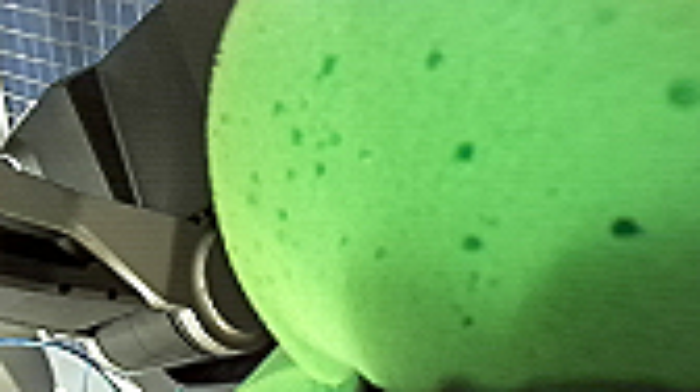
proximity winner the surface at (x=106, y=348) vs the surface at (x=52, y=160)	the surface at (x=106, y=348)
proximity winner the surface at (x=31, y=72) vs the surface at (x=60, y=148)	the surface at (x=60, y=148)
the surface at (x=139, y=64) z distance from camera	0.412 metres
